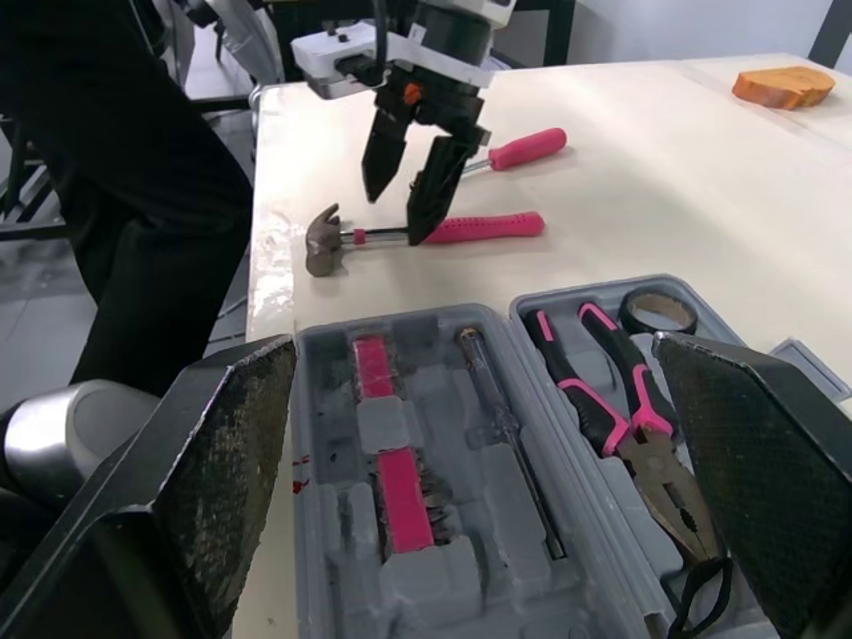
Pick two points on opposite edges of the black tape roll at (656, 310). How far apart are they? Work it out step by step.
Physical size ≈ 4.5 cm
Opposite edges: (619, 310), (694, 310)
Size in the image = 694 - 619 = 75 px
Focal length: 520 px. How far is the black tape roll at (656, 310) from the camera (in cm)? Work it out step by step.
Depth = focal length × physical size / size in the image = 520 × 4.5 / 75 = 31.2 cm
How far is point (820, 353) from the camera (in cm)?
29.4
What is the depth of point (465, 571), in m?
0.20
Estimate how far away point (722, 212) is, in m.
0.41
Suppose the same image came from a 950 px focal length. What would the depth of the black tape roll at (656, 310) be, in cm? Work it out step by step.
Depth = focal length × physical size / size in the image = 950 × 4.5 / 75 = 57.0 cm
